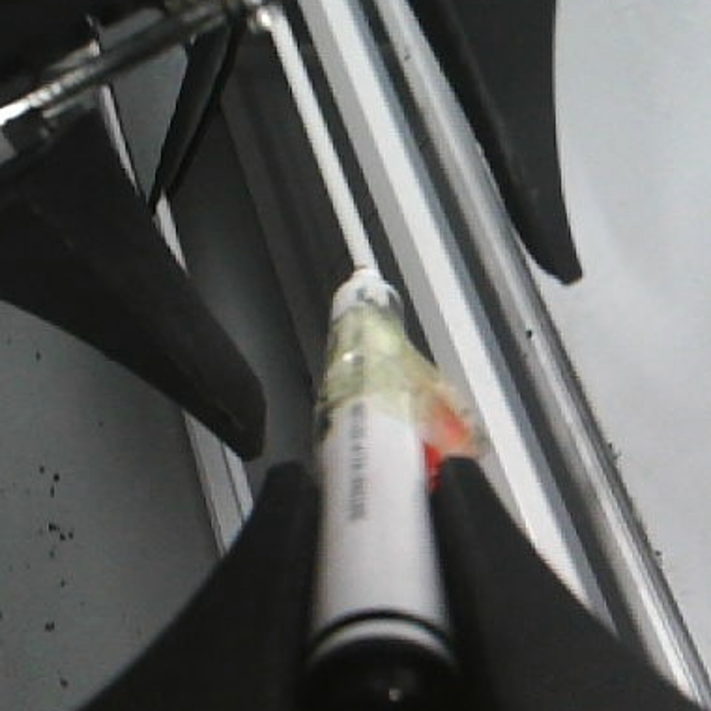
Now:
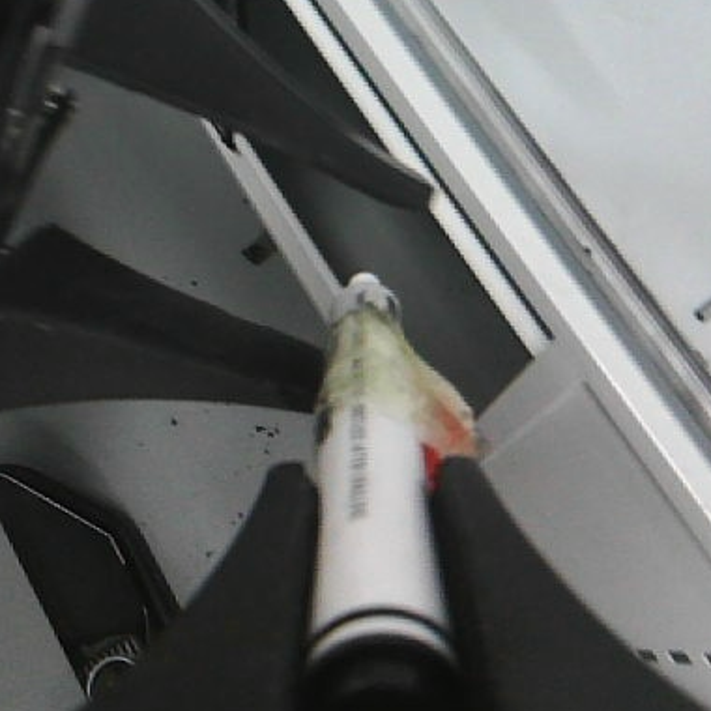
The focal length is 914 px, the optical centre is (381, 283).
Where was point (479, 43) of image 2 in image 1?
hidden
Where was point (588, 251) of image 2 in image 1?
[529, 334]
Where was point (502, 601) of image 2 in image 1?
on the gripper
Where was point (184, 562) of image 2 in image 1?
out of view
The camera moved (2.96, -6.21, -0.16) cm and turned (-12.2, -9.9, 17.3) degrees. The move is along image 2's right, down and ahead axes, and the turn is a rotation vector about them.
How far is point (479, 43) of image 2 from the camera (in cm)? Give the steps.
In image 1: hidden, so can't triangulate
Estimated depth ≈ 30.6 cm
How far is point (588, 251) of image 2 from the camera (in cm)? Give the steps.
In image 1: (529, 334)
Lens distortion: small
Without the rotation = (529, 334) rotated by (12.2, 9.9, -17.3) degrees = (678, 64)
Parallax in y = 64 - 251 = -187 px
Pixels from centre = 64 - 283 = -219 px
Depth = (focal length × move down - pixels from centre × move ahead) / parallax = (914 × (-6.21) - (-219) × (-0.16)) / (-187) = (-5675.94 - 35.04) / (-187) = -5710.98 / (-187) = 30.5 cm
